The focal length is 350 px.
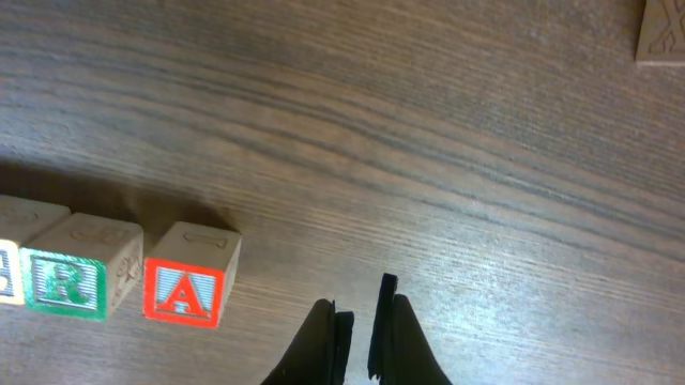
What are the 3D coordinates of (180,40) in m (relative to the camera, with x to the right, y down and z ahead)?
(-0.059, -0.057, 0.129)

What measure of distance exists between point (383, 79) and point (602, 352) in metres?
0.20

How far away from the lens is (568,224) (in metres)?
0.17

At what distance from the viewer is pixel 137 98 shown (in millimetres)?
136

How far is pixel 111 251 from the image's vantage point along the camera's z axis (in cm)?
13.6

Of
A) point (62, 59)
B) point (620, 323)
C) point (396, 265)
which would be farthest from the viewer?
point (620, 323)

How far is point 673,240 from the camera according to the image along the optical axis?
174mm

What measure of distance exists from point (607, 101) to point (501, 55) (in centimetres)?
5.3

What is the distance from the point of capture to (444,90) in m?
0.14

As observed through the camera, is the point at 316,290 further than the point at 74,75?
Yes

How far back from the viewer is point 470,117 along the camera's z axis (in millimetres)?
145

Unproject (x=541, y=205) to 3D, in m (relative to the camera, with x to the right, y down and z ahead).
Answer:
(0.095, 0.007, 0.163)

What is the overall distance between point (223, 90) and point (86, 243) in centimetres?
8.1

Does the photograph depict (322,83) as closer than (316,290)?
Yes

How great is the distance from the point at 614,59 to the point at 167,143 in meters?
0.19

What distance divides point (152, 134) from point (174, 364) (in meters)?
0.13

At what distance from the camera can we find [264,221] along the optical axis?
0.16 metres

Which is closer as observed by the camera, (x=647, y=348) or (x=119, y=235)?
(x=119, y=235)

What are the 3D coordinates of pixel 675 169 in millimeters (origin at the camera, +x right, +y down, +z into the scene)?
(155, -10, 159)

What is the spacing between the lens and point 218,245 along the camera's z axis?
5.80 inches

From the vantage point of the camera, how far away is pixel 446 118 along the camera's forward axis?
0.14m

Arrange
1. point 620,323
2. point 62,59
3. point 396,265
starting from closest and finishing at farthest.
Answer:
point 62,59 → point 396,265 → point 620,323

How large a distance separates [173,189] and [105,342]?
10.0 centimetres
